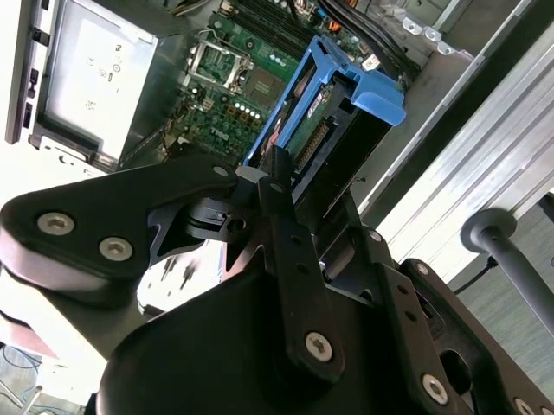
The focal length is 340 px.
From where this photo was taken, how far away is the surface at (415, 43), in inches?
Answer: 16.1 in
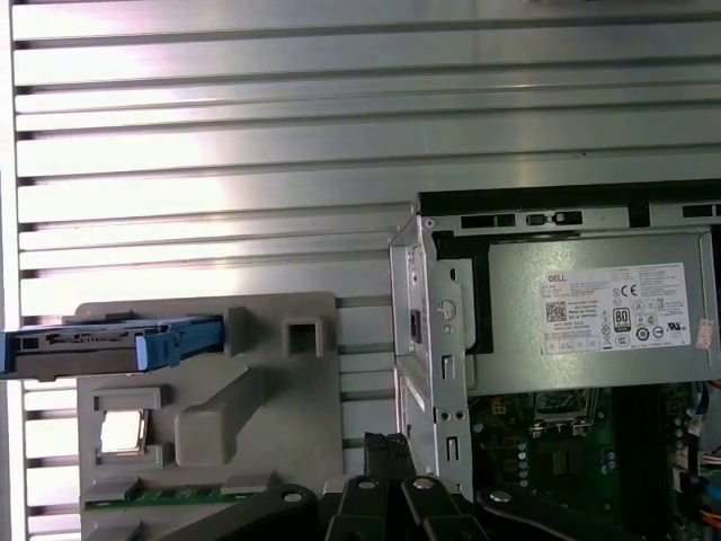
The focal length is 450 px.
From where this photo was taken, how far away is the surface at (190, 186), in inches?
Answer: 15.0 in
